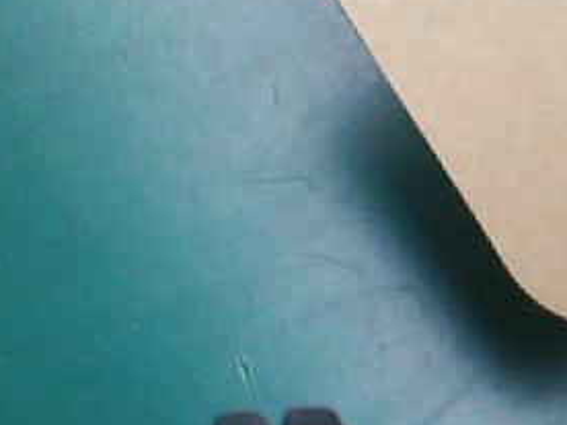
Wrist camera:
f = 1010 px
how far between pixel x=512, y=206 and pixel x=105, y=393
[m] 0.106 metres or so.
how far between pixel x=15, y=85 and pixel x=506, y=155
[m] 0.139 metres or so.
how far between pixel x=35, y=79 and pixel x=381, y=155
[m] 0.093 metres or so.
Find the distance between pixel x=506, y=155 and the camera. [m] Pixel x=506, y=155 sits about 0.186 metres away.
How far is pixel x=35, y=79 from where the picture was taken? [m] About 0.266 metres from the camera.
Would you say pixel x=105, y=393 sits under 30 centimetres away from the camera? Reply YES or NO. YES
